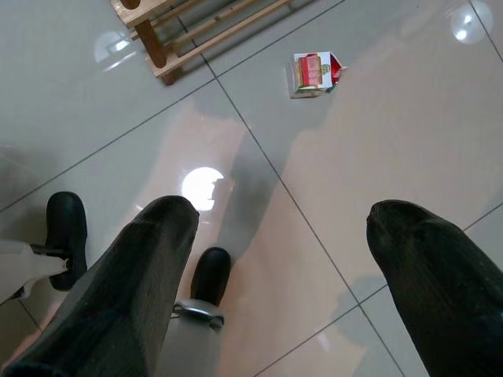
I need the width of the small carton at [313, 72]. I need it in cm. 10.7 centimetres
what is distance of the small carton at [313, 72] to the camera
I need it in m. 0.613 metres
